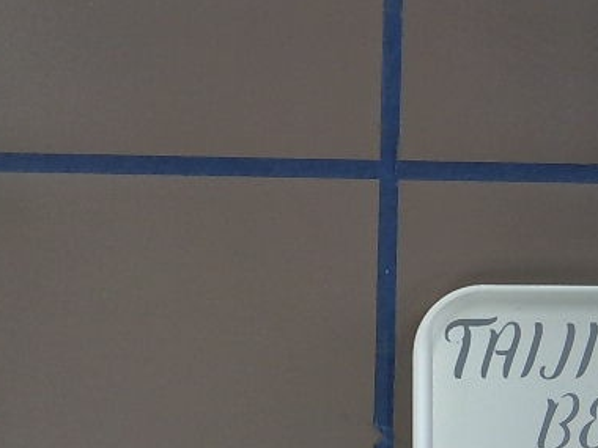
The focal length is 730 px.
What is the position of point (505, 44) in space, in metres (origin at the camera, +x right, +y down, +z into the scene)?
(0.107, -0.092, 0.379)

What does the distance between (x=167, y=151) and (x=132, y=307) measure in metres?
0.082

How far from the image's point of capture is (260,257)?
0.377m

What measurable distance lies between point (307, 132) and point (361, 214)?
50 mm

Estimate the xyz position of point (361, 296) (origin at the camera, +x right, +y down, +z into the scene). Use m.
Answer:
(0.032, 0.037, 0.374)

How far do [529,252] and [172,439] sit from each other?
0.207 metres

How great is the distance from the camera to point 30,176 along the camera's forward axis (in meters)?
0.384

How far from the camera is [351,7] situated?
15.08 inches

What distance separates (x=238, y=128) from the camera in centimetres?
38.2

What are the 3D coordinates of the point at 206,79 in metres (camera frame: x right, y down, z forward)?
(-0.047, -0.074, 0.384)

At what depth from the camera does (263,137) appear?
0.381 meters

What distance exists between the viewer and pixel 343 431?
37.0 centimetres

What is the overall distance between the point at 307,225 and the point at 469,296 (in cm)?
9.0

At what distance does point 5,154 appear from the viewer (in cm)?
38.6

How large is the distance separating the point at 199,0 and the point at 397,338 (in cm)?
20.2

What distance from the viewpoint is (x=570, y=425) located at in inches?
14.34

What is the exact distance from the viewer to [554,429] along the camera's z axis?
1.196 feet

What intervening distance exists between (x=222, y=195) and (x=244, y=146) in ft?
0.090
